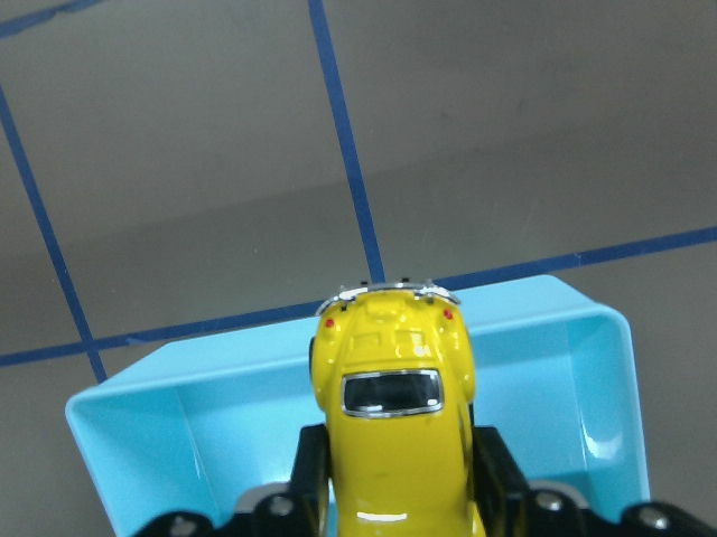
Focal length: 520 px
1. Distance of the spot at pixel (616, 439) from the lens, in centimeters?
It's 30.7cm away.
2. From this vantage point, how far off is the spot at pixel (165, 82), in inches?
About 14.0in.
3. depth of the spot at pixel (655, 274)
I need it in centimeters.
Maybe 34.4cm.
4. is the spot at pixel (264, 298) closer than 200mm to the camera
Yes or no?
no
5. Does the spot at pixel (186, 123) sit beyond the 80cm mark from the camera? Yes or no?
no
